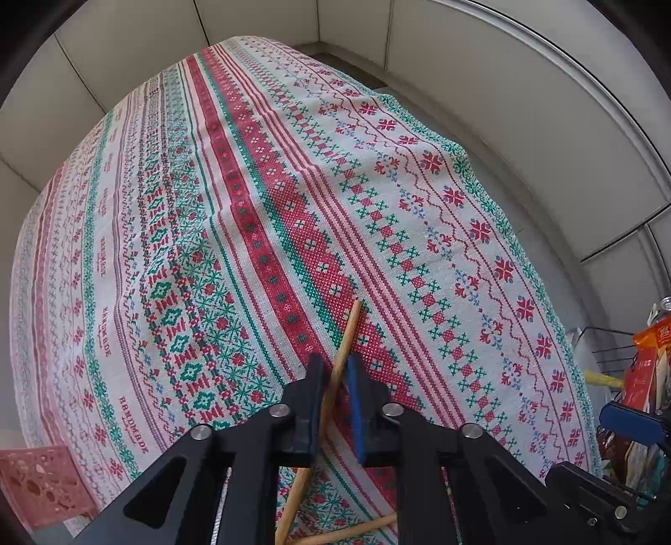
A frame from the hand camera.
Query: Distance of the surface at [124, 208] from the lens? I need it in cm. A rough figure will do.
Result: 16cm.
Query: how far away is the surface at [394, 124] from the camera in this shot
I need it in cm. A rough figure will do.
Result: Looks like 17cm.
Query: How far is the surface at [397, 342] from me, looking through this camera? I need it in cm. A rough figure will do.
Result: It's about 13cm away.
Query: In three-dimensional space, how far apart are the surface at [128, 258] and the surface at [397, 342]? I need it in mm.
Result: approx 201mm
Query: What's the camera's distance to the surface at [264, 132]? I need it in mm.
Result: 174mm or so.
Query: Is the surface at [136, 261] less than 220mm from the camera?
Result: yes
